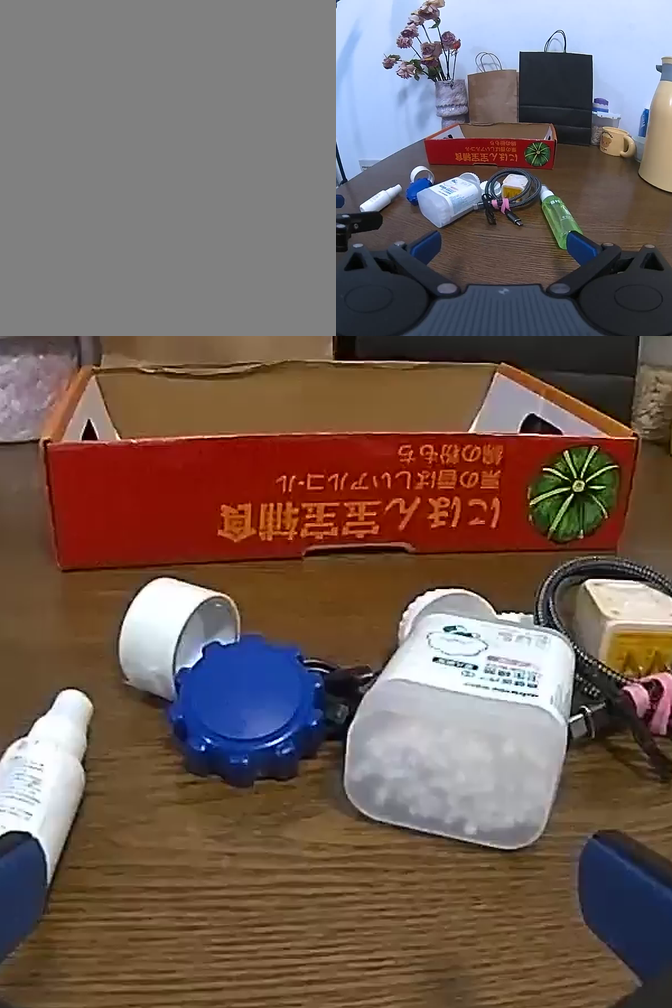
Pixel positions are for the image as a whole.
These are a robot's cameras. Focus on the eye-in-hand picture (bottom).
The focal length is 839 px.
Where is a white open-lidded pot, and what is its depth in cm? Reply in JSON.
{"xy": [169, 628], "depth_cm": 29.8}
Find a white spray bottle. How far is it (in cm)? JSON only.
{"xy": [24, 781], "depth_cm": 23.4}
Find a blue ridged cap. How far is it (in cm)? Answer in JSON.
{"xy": [248, 709], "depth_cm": 27.7}
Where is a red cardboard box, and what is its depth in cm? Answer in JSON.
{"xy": [336, 495], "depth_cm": 43.5}
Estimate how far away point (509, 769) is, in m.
0.241
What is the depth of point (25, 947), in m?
0.211
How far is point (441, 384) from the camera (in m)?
0.643
